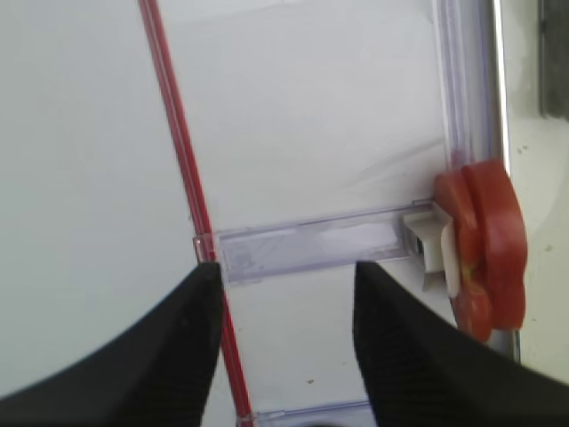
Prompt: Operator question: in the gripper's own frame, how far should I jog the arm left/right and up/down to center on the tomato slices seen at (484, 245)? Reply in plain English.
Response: To line the gripper up with the tomato slices seen at (484, 245) in its own frame, it should move 0.094 metres right and 0.029 metres down.

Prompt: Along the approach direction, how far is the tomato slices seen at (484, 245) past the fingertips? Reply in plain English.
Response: 0.081 metres or so.

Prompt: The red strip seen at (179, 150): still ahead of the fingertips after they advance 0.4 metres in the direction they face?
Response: No.

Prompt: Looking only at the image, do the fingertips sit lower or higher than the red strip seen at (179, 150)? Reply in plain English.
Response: In the image, the fingertips appear lower than the red strip seen at (179, 150).

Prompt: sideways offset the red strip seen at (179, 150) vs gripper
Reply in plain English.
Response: For the red strip seen at (179, 150): 0.065 metres left.

